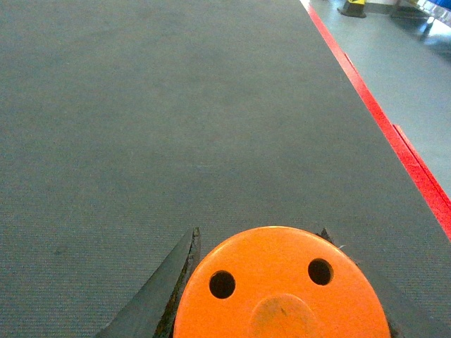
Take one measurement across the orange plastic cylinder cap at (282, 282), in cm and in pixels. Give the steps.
True size ≈ 4.4 cm
Opposite edges: (188, 282), (368, 282)
Size in the image = 368 − 188 = 180 px
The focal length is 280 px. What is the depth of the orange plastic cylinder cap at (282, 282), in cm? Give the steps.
Distance from the camera = focal length × true size / size in the image = 280 × 4.4 / 180 = 6.8 cm
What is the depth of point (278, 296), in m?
0.063
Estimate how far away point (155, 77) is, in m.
0.482
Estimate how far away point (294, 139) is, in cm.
39.9
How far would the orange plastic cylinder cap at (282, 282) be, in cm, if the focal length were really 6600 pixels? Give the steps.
Distance from the camera = focal length × true size / size in the image = 6600 × 4.4 / 180 = 161.3 cm
